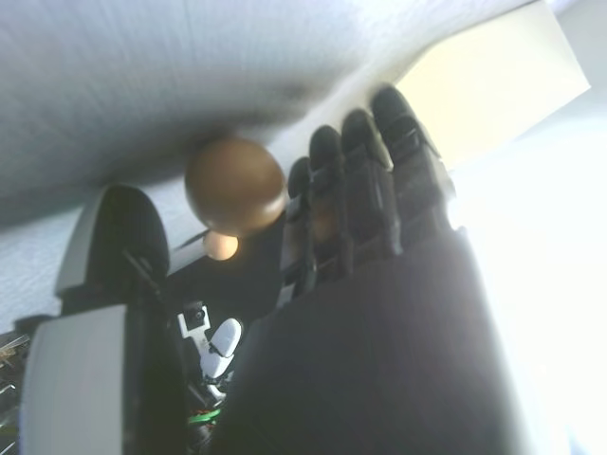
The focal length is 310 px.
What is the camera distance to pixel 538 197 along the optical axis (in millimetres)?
477

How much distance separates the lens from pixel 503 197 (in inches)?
20.52

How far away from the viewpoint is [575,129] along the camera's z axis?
1.270 feet

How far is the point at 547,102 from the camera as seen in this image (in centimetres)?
20.8

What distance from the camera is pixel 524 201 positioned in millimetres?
496
